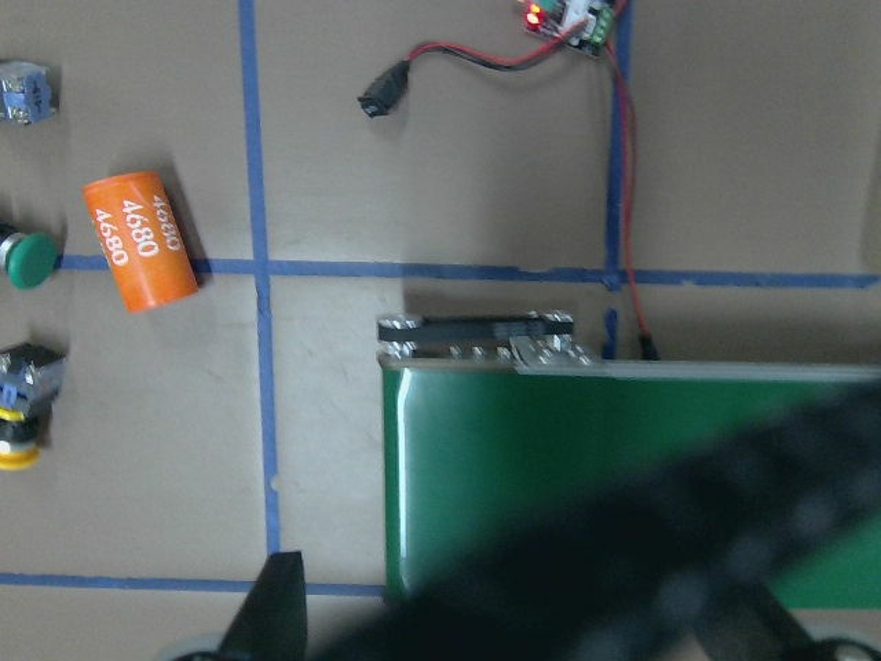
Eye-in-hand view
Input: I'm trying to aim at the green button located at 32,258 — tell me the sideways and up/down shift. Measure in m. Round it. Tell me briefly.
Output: Approximately 0.28 metres to the left and 0.08 metres up.
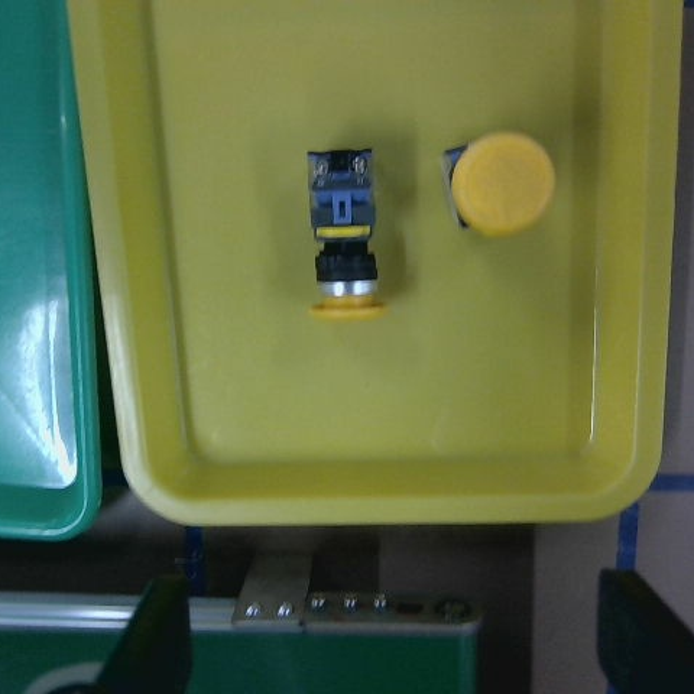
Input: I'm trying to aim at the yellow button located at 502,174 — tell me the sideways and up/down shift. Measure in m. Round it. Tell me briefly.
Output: Approximately 0.05 metres to the right and 0.11 metres up.
